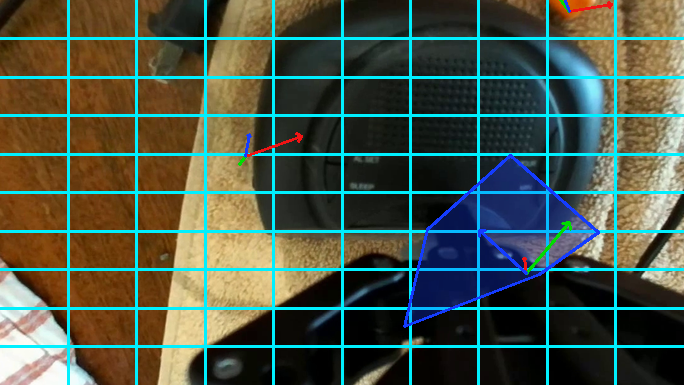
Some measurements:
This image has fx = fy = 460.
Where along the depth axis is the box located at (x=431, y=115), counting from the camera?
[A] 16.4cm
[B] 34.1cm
A
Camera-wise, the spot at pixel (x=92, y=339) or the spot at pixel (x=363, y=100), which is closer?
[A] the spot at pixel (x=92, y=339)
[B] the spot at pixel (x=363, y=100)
B
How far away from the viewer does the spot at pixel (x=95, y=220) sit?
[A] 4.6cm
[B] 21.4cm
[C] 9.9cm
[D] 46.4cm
B
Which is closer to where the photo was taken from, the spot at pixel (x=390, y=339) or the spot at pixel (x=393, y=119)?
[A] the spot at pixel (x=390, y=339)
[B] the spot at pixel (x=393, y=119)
A
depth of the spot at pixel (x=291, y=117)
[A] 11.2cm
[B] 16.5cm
B
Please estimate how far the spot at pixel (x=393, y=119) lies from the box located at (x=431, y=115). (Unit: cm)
1.4cm
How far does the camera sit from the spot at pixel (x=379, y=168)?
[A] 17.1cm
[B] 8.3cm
A
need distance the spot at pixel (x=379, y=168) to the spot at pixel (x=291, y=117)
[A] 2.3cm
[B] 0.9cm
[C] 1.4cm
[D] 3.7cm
D
